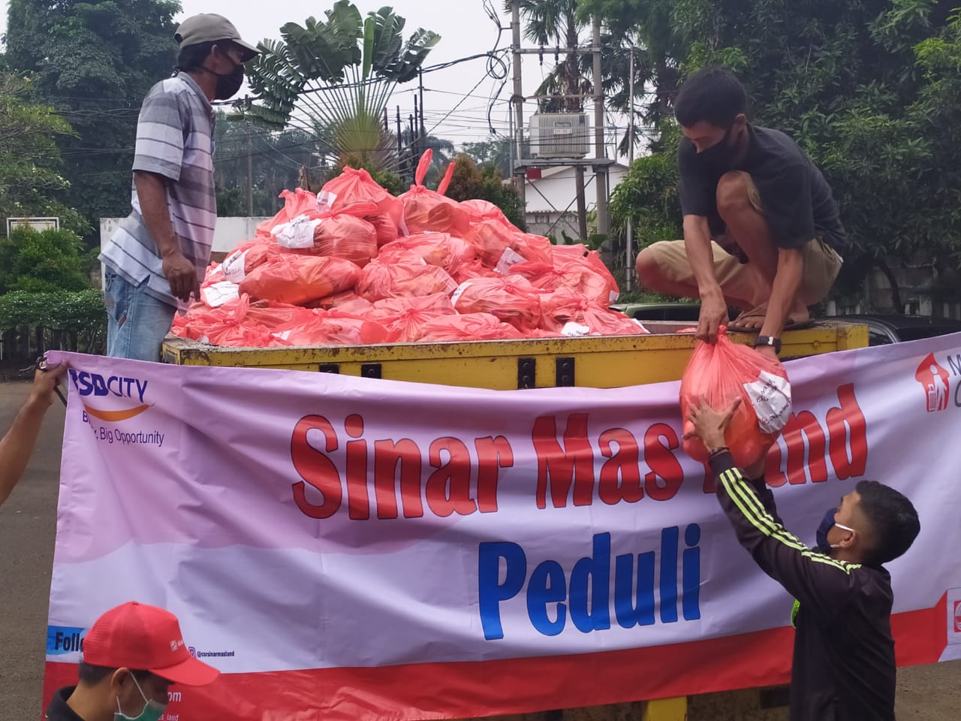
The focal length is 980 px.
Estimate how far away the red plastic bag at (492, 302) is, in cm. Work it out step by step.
Edges: (453, 294), (543, 320)
Actual size ≈ 38.0 cm
Size in pixels = √((543 - 453)² + (320 - 294)²) = 94 px
Distance = focal length × actual size / size in pixels = 980 × 38.0 / 94 = 396.2 cm
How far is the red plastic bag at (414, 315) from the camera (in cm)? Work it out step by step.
Edges: (365, 317), (454, 308)
Actual size ≈ 35.4 cm
Size in pixels = √((454 - 365)² + (317 - 308)²) = 89 px
Distance = focal length × actual size / size in pixels = 980 × 35.4 / 89 = 389.8 cm
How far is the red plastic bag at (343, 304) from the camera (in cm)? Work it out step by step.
Edges: (314, 302), (369, 309)
Actual size ≈ 23.7 cm
Size in pixels = √((369 - 314)² + (309 - 302)²) = 55 px
Distance = focal length × actual size / size in pixels = 980 × 23.7 / 55 = 422.3 cm
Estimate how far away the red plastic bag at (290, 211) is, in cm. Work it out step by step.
Edges: (256, 229), (316, 197)
Actual size ≈ 35.9 cm
Size in pixels = √((316 - 256)² + (229 - 197)²) = 68 px
Distance = focal length × actual size / size in pixels = 980 × 35.9 / 68 = 517.4 cm
